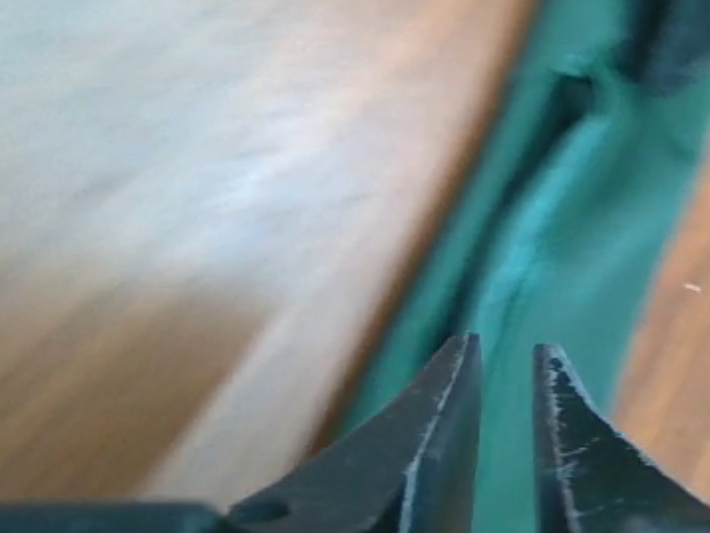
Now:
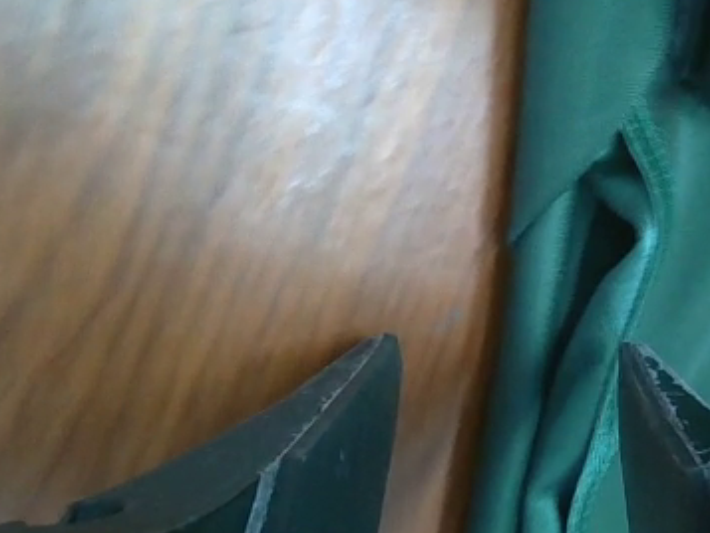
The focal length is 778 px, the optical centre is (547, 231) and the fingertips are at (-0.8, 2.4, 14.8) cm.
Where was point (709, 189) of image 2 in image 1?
[628, 144]
